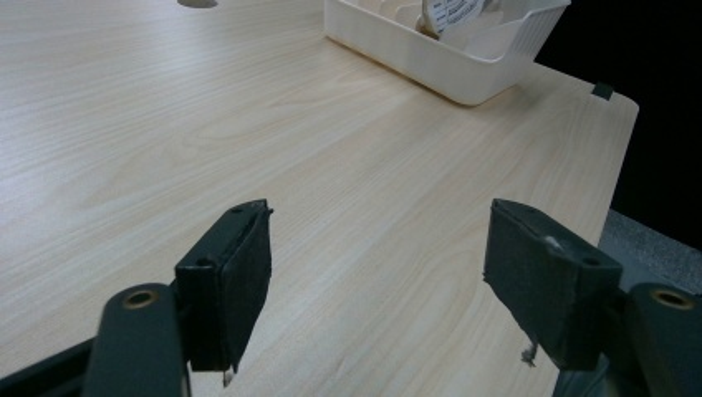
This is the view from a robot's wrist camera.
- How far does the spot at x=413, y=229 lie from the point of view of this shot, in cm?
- 22.6 cm
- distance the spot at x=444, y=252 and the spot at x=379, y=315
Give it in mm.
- 61 mm
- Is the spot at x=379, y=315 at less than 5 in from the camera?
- no
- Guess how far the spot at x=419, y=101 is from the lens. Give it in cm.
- 35.4 cm
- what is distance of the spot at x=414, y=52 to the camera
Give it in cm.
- 35.2 cm
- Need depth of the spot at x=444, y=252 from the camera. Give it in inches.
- 8.5 in
